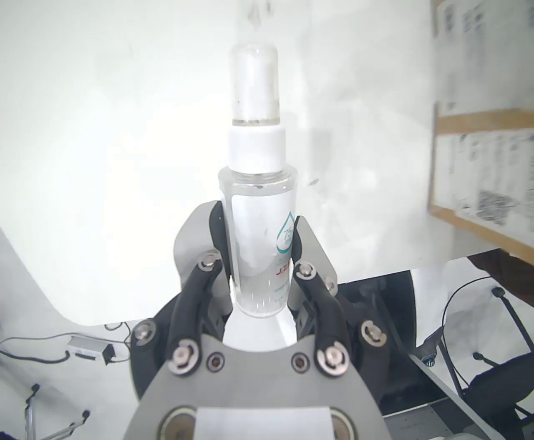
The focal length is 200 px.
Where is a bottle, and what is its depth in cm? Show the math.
Pixel: (256, 183)
Endpoints: (218, 177), (296, 182)
Span in pixels = sqrt((296 - 218)**2 + (182 - 177)**2) = 78 px
Real span ~ 3.9 cm
Depth = focal length * real span / span in pixels = 200 * 3.9 / 78 = 10.0 cm
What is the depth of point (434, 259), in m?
0.261
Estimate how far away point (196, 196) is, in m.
0.231
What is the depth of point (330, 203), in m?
0.234
